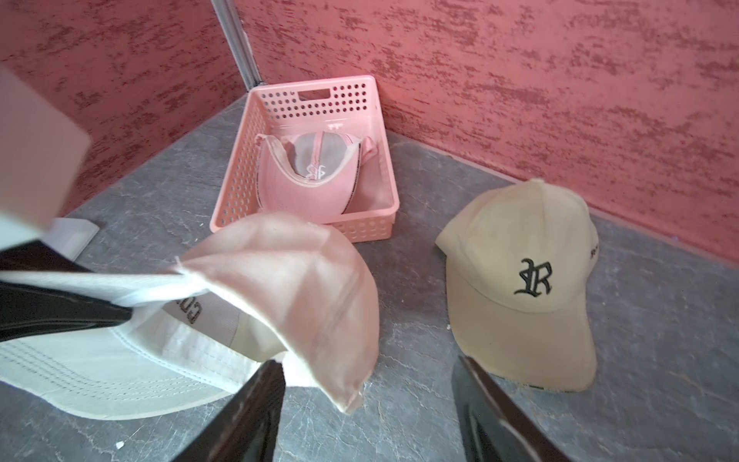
Prompt: Work out how far the gripper fingertips are from the cap at (x=519, y=243). Reply in plain English.
Response: From the end effector fingertips to the cap at (x=519, y=243) it is 27.9 cm.

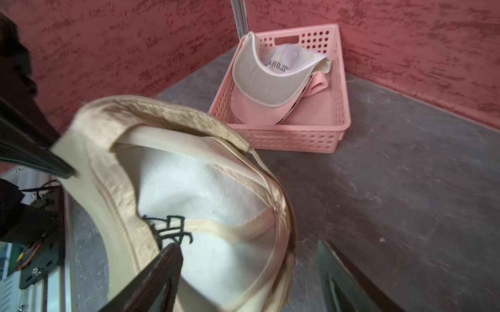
Prompt: Work out how far the gripper fingertips are from the brim at (x=271, y=90). Reply in plain English.
Response: From the end effector fingertips to the brim at (x=271, y=90) it is 37.2 cm.

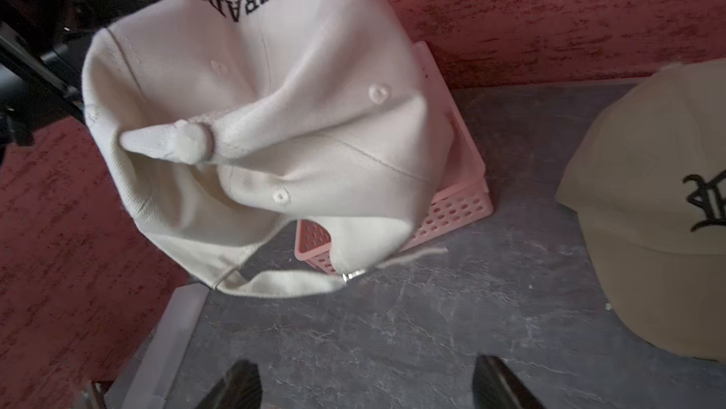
Prompt: Work out how far the gripper fingertips are from the pink basket at (x=460, y=206). Reply in plain English.
Response: From the end effector fingertips to the pink basket at (x=460, y=206) it is 32.8 cm.

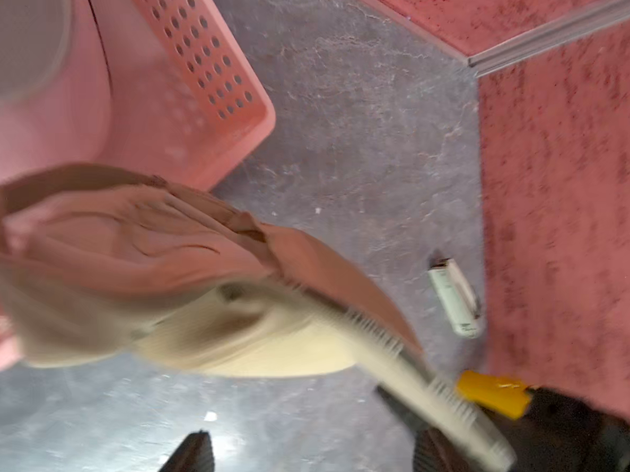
Prompt: Work out how far the gripper fingertips are from the pink basket at (x=192, y=109). Reply in plain English.
Response: From the end effector fingertips to the pink basket at (x=192, y=109) it is 31.3 cm.

